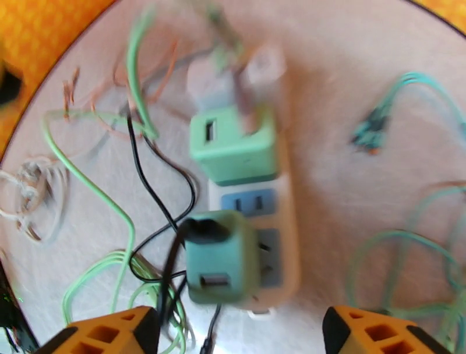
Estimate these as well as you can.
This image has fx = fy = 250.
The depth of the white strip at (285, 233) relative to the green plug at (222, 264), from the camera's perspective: farther.
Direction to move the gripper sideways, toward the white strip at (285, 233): right.
